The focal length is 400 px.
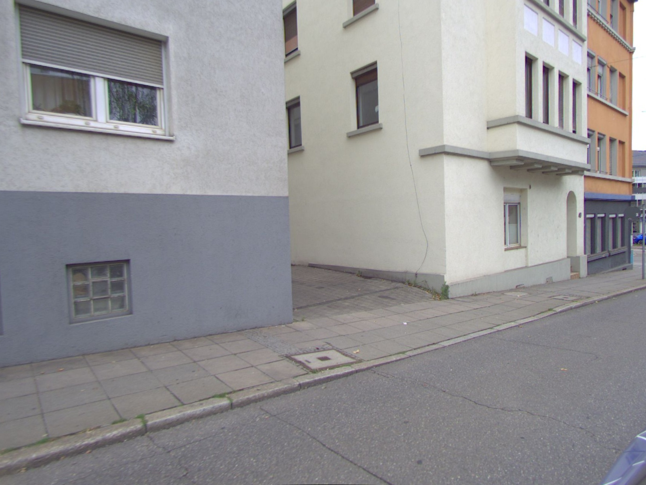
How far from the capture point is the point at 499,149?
36.3 ft

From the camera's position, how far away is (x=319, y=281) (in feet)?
36.9

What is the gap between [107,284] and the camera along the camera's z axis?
205 inches

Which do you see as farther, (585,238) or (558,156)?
(585,238)

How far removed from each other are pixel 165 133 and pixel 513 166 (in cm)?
1039

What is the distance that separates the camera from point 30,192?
4.59 meters

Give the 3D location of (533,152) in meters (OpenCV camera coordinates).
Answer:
(6.01, -2.46, 11.34)

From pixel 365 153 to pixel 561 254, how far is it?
28.1 ft

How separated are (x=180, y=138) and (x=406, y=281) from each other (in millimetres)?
7265

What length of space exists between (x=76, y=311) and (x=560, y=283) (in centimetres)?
1393

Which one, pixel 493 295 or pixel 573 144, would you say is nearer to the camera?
pixel 493 295

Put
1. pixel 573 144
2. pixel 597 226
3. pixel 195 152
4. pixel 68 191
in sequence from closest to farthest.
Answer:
pixel 68 191 → pixel 195 152 → pixel 573 144 → pixel 597 226

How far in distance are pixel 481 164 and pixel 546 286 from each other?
4.53 m

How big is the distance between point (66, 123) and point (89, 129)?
0.28 metres

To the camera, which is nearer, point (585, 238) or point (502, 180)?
point (502, 180)

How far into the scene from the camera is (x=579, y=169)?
14003 millimetres

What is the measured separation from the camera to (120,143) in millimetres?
5164

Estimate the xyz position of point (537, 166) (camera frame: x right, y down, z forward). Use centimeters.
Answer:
(691, -234, 1275)

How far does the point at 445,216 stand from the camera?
1009cm

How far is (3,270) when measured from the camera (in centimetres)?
444

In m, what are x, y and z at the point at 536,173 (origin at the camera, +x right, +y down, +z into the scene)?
(7.13, -2.21, 13.25)

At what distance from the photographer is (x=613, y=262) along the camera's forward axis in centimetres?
1918

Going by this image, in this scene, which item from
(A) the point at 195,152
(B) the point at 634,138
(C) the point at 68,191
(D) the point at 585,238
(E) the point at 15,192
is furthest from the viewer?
(B) the point at 634,138
